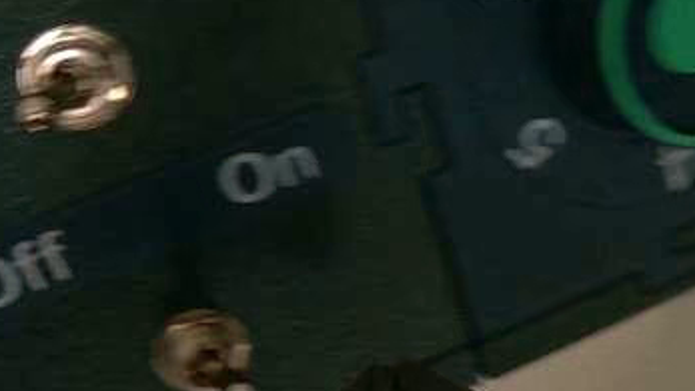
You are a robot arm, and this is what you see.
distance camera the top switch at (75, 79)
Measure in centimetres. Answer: 14.0 cm
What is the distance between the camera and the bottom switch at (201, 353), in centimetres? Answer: 15.9 cm
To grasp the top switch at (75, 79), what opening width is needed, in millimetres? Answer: 19 mm
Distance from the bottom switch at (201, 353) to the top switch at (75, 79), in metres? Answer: 0.053 m
